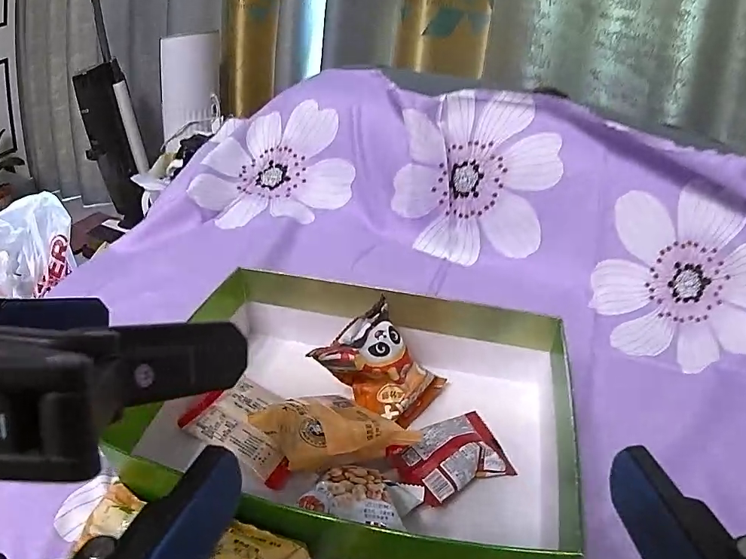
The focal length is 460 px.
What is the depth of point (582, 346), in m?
0.437
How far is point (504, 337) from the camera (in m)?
0.362
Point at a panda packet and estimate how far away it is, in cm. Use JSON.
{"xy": [368, 356], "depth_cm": 31.1}
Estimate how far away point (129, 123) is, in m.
1.054
